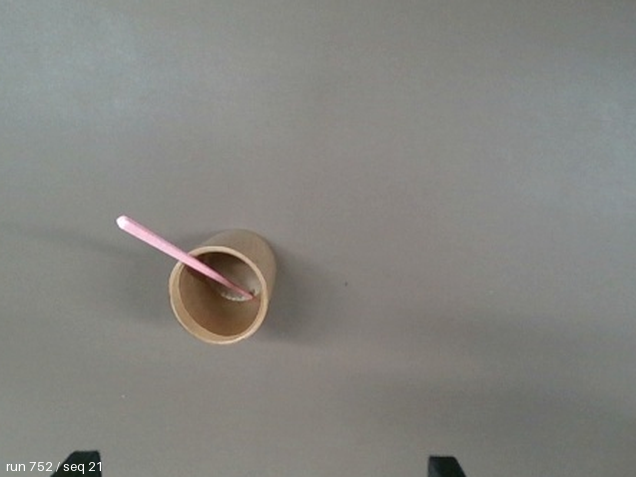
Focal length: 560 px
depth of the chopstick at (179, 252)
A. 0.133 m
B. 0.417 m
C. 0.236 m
B

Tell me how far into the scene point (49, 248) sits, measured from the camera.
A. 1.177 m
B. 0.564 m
B

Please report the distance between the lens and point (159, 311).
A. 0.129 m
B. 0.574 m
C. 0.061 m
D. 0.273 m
B

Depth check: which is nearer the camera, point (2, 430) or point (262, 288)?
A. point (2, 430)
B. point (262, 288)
B

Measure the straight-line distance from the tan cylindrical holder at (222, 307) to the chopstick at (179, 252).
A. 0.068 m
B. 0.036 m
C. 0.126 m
C

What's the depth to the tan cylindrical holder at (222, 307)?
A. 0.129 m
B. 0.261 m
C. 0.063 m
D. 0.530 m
D

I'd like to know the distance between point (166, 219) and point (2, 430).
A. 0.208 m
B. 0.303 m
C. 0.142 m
B

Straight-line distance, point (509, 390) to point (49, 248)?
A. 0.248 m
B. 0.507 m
B

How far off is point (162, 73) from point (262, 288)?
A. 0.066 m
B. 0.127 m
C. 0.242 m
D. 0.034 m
C

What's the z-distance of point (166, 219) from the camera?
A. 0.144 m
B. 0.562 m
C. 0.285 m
B

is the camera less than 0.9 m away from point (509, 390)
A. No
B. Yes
B

